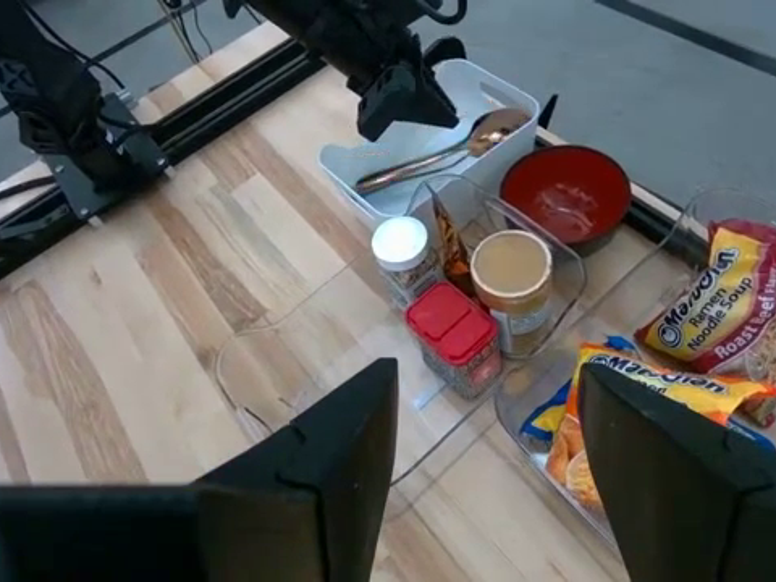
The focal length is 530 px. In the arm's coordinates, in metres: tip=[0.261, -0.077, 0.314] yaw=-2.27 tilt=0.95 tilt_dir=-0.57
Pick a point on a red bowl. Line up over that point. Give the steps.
Red bowl: at (566, 193)
Spot straight below the gripper: (535, 564)
Gap right in the image ≈ 0.058 m
Gap up in the image ≈ 0.313 m
Image right, in the arm's axes = (cos(yaw), sin(yaw)) = (cos(-2.27), sin(-2.27)) = (-0.644, -0.765)
Image up, in the arm's axes = (-sin(yaw), cos(yaw)) = (0.765, -0.644)
Move = gap right × image right + gap up × image up = 0.058 × (-0.644, -0.765) + 0.313 × (0.765, -0.644) = (0.202, -0.246) m
Goal = tip + move = (0.261, -0.077) + (0.202, -0.246) = (0.463, -0.323) m
Length of the move = √(0.202² + (-0.246)²) = 0.318 m
Lined up already (within 0.02 m)? 0.318 ≥ 0.02, so no
